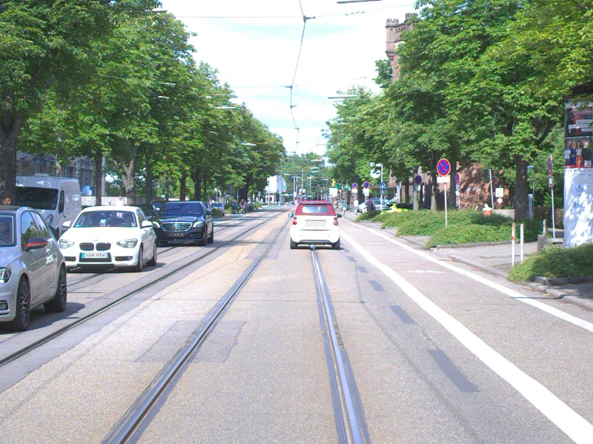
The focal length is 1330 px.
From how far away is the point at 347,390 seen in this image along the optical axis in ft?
35.2

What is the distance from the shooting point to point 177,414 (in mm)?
9387

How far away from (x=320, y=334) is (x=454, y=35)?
33.2 metres

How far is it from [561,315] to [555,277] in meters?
6.38

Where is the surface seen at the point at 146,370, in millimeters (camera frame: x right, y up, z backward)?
(-1320, -1295, -11733)

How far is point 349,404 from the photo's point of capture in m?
10.2

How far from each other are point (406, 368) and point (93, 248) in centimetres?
1658

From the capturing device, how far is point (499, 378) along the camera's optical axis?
11520mm

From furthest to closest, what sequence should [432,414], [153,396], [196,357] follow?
1. [196,357]
2. [153,396]
3. [432,414]

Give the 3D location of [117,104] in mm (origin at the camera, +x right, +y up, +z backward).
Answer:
(-6936, 4538, -51614)

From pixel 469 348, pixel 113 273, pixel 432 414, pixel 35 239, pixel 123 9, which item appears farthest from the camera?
pixel 123 9

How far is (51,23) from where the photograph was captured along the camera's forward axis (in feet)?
124

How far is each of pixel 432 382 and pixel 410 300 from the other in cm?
917

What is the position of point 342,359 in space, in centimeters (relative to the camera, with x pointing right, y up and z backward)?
(44, -133, -1292)

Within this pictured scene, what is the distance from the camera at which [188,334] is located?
48.7ft

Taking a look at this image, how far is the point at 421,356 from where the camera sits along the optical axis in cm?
1309

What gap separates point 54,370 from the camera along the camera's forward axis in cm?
1174

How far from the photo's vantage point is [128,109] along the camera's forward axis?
2301 inches

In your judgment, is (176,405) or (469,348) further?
(469,348)

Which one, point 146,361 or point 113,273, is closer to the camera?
point 146,361

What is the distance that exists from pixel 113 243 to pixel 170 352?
15.1 meters

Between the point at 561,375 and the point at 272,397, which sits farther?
the point at 561,375

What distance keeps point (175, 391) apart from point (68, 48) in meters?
30.3
